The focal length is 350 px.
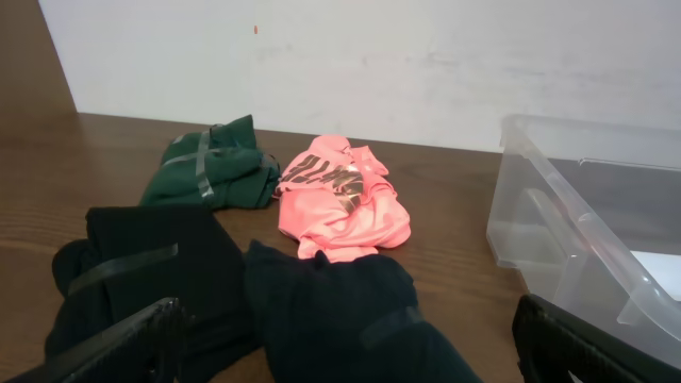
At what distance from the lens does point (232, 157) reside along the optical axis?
407 mm

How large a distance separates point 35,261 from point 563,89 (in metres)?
0.717

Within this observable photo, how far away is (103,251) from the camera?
0.266 meters

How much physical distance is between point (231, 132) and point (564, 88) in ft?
1.704

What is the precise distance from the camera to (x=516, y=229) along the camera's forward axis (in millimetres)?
330

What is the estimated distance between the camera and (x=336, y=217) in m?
0.341

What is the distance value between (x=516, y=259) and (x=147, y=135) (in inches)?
22.30

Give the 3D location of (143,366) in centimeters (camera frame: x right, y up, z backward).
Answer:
(-4.7, -4.1, -8.0)

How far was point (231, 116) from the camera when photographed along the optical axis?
60.8 centimetres

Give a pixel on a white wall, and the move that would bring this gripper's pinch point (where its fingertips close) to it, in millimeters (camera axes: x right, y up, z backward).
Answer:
(426, 53), offset (130, 248, -439)

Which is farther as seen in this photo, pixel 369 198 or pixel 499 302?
pixel 369 198

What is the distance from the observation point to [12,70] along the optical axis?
523mm

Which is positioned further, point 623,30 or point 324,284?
point 623,30

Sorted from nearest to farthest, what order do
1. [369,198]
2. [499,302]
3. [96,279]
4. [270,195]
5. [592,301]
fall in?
[592,301]
[96,279]
[499,302]
[369,198]
[270,195]

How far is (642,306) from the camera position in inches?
6.15

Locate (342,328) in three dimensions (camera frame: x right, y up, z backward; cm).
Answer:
(-0.1, -9.2, -23.4)

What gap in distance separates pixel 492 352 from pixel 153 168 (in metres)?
0.461

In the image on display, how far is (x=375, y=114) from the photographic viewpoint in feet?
1.928
